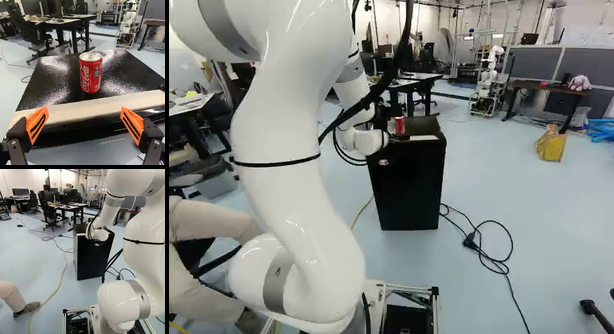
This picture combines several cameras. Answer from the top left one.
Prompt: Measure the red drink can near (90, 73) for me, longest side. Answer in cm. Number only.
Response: 11.3

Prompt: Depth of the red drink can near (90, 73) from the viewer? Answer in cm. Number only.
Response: 22.3

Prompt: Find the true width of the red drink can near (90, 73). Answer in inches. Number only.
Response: 2.2

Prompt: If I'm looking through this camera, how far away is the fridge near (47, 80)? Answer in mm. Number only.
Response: 334

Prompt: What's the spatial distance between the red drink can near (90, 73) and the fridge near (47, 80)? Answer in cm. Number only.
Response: 18.6

